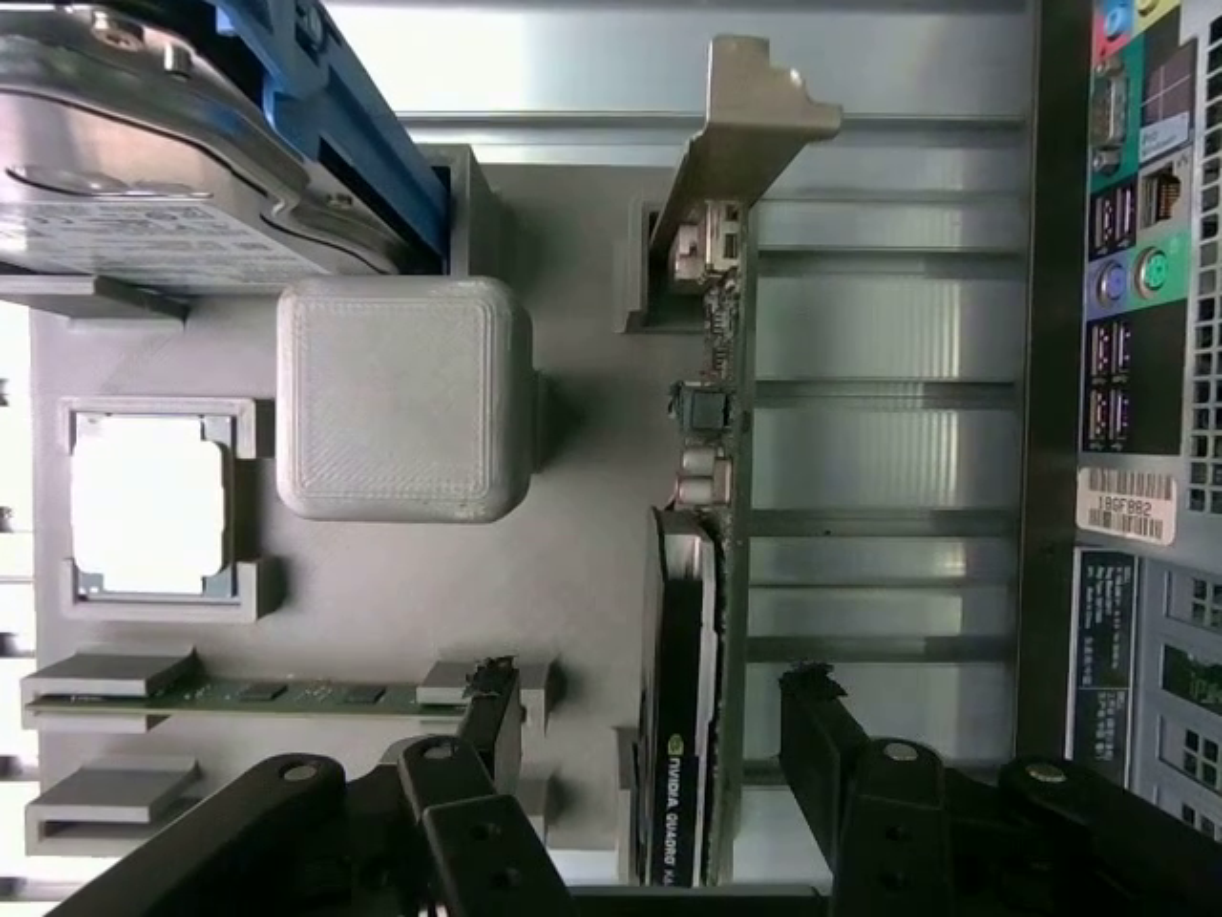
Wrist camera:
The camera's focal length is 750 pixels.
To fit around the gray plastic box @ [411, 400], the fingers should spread one inch.
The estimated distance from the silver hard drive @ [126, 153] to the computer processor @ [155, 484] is five inches.
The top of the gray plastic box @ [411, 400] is six inches above the table.
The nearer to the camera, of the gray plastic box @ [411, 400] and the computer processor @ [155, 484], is the gray plastic box.
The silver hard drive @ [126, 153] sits four inches from the camera.
